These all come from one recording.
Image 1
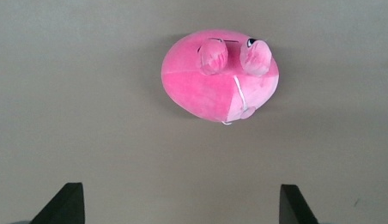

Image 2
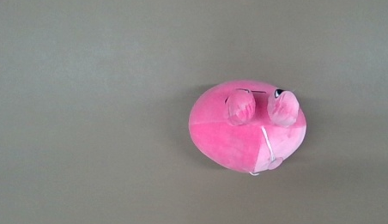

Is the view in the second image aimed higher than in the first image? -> yes
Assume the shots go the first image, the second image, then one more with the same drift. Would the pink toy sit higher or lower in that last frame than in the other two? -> lower
